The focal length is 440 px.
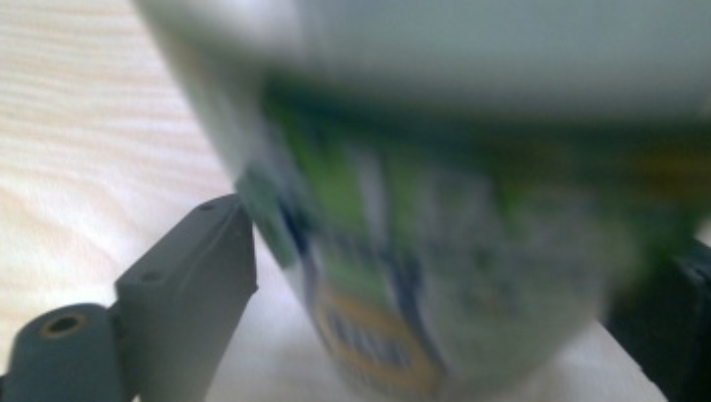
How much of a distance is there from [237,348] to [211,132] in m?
0.081

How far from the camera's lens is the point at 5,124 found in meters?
0.176

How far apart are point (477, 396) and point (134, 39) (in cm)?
20.1

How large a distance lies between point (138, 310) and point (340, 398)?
0.067 metres

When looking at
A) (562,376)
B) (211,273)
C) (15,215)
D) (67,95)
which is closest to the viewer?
(211,273)

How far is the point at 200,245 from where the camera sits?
0.075 metres

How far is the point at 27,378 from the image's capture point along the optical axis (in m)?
0.052

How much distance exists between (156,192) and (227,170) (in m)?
0.025

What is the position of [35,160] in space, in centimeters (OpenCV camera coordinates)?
(-11.7, -1.5, 16.5)

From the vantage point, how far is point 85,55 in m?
0.196

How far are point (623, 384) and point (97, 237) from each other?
160mm

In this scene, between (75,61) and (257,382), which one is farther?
(75,61)

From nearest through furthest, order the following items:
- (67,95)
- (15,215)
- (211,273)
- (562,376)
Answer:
(211,273) < (562,376) < (15,215) < (67,95)

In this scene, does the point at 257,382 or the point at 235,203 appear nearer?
the point at 235,203

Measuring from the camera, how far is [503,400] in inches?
4.36

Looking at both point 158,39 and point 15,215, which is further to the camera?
point 158,39

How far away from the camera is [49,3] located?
219 mm

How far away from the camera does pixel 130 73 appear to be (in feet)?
0.615

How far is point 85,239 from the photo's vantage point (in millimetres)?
146

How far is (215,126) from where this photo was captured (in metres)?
0.164

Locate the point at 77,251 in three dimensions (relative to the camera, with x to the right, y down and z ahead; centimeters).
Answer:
(-8.8, 1.6, 14.3)

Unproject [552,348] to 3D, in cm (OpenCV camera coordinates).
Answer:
(5.2, 3.9, 11.4)

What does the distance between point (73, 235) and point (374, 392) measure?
0.109 m
